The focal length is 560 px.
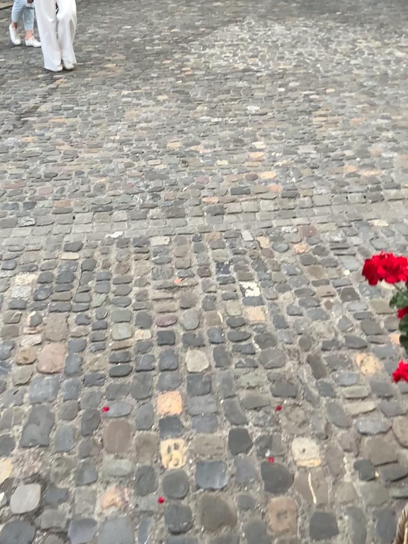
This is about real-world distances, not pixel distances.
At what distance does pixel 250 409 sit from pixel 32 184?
7.65ft

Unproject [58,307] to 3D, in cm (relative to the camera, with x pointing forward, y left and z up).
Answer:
(248, 65, -16)

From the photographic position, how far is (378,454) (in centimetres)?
177

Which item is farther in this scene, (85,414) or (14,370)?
(14,370)

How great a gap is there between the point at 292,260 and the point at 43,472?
1.54 metres

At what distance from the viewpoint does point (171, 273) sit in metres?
2.70

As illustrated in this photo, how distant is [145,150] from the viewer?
403 cm

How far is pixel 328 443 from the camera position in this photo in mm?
1818

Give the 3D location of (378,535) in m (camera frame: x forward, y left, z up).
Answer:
(1.55, -0.48, -0.72)

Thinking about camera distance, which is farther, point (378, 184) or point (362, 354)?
point (378, 184)

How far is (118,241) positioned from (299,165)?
1.44 metres

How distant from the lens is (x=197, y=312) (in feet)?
7.96

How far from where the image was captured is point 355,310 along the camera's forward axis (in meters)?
2.43

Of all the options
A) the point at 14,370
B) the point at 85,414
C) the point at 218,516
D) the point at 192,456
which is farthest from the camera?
the point at 14,370

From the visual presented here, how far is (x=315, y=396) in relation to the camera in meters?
1.99

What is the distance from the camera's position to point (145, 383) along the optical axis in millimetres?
2066

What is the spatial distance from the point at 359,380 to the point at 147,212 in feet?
5.44

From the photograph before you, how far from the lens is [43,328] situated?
2.36 meters

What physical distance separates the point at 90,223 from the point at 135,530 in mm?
1919

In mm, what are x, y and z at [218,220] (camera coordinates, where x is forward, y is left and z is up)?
(3127, -83, 289)

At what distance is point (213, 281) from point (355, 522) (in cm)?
130

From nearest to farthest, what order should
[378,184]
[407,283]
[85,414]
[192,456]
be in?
[407,283] → [192,456] → [85,414] → [378,184]

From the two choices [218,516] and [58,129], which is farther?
[58,129]
